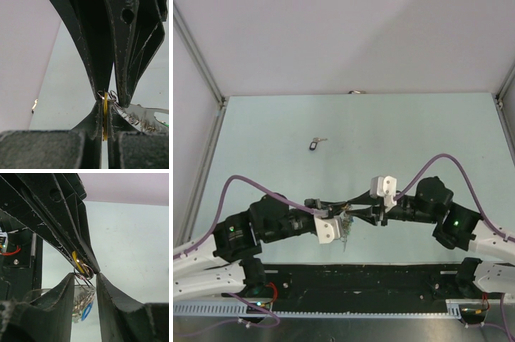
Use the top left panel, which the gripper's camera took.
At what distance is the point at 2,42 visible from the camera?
70.5 cm

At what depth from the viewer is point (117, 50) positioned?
0.354ft

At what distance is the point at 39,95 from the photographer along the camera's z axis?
78.7 centimetres

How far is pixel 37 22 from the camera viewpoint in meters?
0.823

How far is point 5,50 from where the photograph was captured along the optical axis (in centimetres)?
71.2

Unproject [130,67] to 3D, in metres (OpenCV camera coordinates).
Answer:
(0.037, -0.014, 0.120)

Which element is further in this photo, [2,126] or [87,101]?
[2,126]

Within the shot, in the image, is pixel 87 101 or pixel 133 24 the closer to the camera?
pixel 133 24

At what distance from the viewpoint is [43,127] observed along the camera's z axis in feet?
2.205

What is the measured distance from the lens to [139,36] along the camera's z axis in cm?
12.2

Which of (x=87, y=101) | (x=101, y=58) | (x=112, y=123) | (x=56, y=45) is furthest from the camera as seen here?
(x=56, y=45)

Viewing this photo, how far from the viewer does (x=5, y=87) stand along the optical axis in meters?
0.702

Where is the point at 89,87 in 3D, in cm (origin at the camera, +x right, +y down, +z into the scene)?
(2.1, 1.1, 56.0)

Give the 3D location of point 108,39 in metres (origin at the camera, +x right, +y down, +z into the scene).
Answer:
(0.024, -0.043, 0.143)

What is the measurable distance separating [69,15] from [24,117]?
717 millimetres

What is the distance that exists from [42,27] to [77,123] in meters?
0.565

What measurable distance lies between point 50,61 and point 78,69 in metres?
0.244

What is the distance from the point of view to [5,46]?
0.713 meters

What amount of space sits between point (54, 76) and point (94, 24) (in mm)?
647

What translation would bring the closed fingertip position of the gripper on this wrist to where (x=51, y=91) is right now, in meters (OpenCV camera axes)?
(-0.171, 0.013, 0.581)

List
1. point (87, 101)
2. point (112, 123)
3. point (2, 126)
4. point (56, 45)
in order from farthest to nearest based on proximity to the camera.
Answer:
point (56, 45) > point (2, 126) > point (87, 101) > point (112, 123)

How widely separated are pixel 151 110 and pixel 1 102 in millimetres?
606

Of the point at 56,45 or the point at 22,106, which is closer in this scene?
the point at 22,106

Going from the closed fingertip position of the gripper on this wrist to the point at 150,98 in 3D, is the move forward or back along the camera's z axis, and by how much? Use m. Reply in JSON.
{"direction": "forward", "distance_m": 0.236}

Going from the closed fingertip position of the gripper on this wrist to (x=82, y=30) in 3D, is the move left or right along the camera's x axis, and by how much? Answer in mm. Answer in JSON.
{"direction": "left", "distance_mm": 22}

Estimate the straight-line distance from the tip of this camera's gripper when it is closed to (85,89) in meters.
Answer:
0.426
